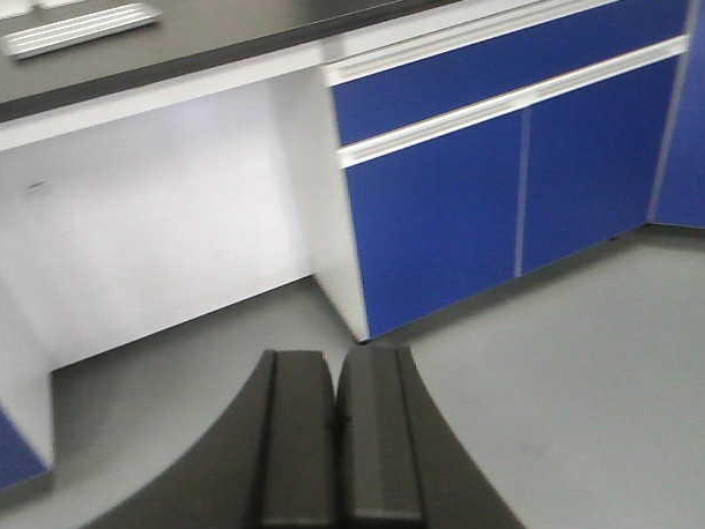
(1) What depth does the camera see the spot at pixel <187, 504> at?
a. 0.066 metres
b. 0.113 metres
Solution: a
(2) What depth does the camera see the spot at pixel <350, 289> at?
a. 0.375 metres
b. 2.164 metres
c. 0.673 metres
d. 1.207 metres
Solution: d
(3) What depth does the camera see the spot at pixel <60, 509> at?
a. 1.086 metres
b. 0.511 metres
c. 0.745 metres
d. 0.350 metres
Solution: a
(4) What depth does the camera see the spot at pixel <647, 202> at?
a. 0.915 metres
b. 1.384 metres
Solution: b
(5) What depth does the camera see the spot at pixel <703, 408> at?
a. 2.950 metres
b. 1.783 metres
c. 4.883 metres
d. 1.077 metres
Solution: d
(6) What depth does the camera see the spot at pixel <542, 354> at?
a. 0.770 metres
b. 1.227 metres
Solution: b
